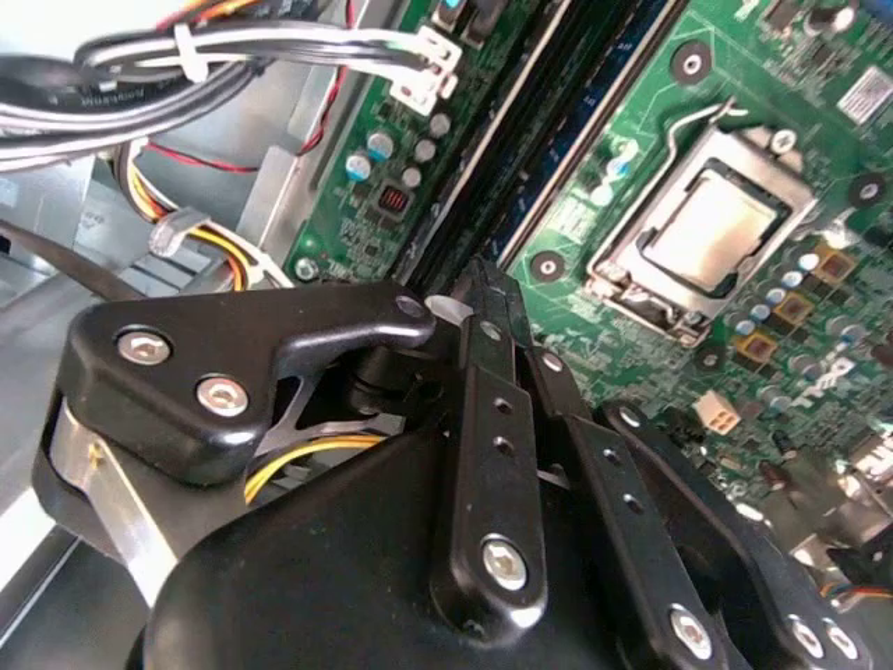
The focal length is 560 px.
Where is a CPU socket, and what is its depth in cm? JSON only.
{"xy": [689, 244], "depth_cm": 18.4}
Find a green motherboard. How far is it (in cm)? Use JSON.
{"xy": [789, 366], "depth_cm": 21.3}
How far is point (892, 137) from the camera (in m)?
0.17
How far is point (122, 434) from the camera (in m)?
0.07
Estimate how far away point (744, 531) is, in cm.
9.9
